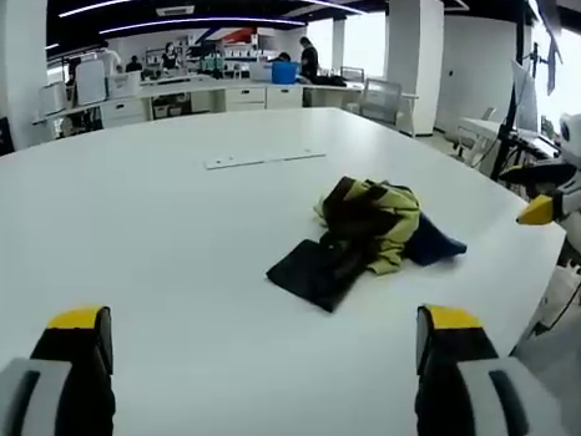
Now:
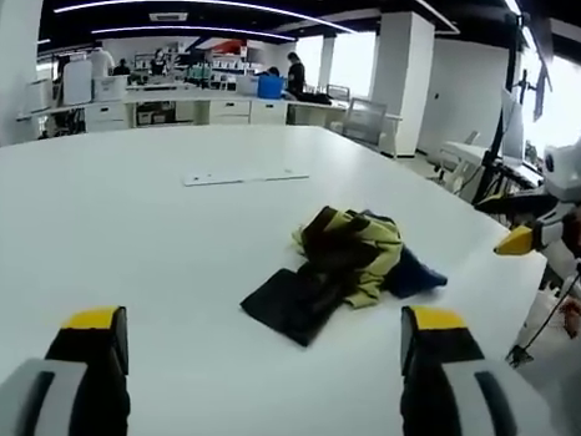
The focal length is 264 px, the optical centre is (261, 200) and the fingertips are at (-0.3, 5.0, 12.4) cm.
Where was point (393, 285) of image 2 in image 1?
[413, 253]
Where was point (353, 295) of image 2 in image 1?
[375, 263]
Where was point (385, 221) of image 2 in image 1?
[403, 189]
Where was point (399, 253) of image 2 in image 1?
[418, 220]
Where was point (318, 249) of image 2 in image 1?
[338, 219]
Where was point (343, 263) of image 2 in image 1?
[363, 230]
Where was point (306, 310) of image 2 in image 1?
[329, 277]
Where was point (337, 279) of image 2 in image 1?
[358, 246]
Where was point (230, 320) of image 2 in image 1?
[255, 290]
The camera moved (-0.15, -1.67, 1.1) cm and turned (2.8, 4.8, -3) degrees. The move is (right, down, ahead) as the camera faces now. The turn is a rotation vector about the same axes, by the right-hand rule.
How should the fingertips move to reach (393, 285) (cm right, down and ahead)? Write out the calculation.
In image 1: (413, 253)
Lens distortion: too large to triangulate
Estimated depth ~ 30.7 cm
Right of the camera ~ 17.6 cm
Down from the camera ~ 11.3 cm
Offset = (right, down, depth) - fingertips = (17.6, 11.3, 30.7) - (-0.3, 5.0, 12.4) = (17.9, 6.3, 18.3) cm
Between the fingers? no
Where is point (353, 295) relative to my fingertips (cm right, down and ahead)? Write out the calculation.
In image 1: (375, 263)
Lens distortion: too large to triangulate
Estimated depth ~ 29.2 cm
Right of the camera ~ 11.2 cm
Down from the camera ~ 11.6 cm
Offset = (right, down, depth) - fingertips = (11.2, 11.6, 29.2) - (-0.3, 5.0, 12.4) = (11.5, 6.6, 16.8) cm
Between the fingers? no
